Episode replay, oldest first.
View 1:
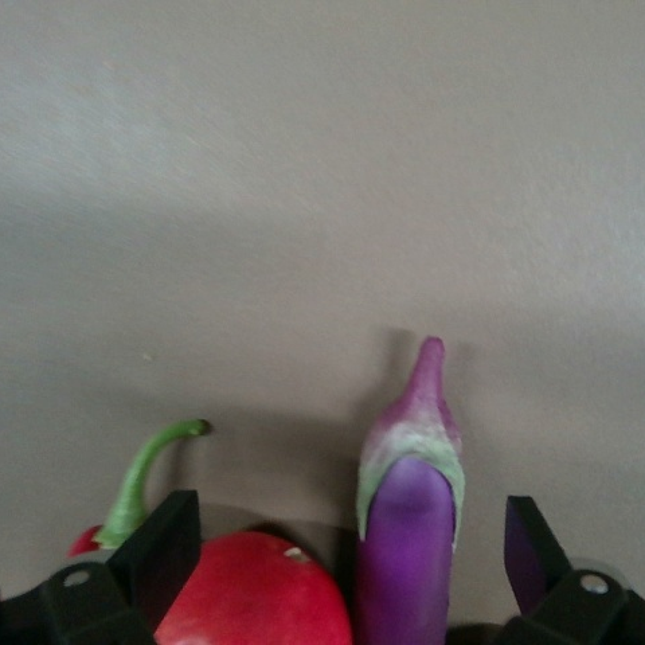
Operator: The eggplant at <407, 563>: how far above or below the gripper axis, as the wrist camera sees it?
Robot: Down: 14 mm
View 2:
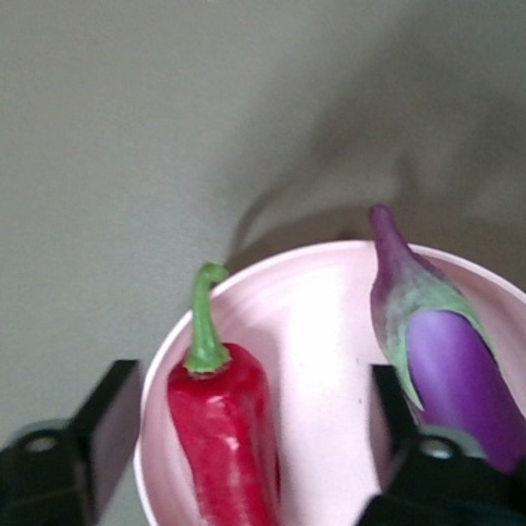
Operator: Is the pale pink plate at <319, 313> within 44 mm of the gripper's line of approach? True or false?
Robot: True
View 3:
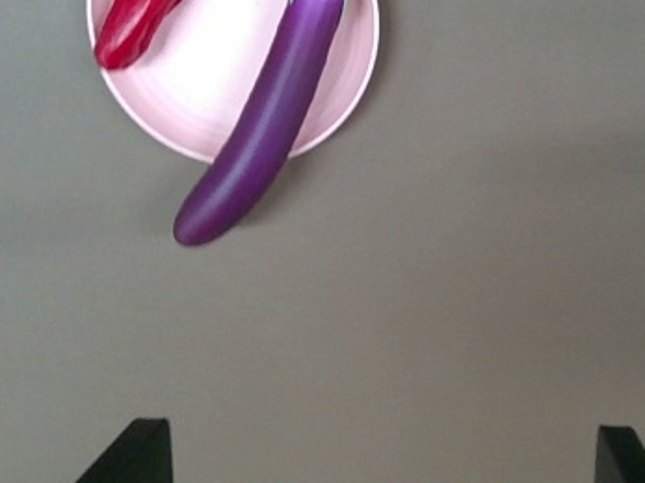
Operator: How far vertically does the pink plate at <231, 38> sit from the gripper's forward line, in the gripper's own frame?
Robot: Up: 142 mm
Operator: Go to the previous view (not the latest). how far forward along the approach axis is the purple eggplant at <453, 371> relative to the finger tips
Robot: 38 mm
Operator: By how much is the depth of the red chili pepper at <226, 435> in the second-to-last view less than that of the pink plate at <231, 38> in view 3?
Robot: 280 mm
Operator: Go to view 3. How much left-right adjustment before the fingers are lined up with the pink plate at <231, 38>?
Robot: Left: 132 mm
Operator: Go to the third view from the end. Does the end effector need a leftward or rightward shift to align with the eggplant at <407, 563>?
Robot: Right
